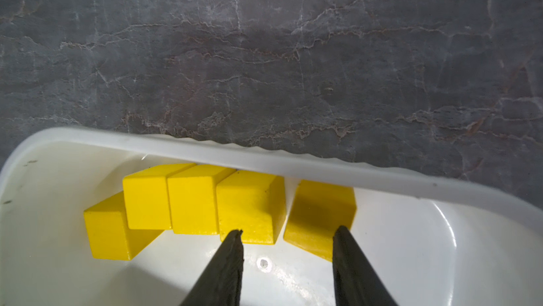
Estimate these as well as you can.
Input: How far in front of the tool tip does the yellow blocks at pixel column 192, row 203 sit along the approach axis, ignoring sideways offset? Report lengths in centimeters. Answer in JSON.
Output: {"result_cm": 2.8}
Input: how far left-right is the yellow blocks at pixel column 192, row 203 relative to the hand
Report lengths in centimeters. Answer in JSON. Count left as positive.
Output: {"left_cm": 5.2}
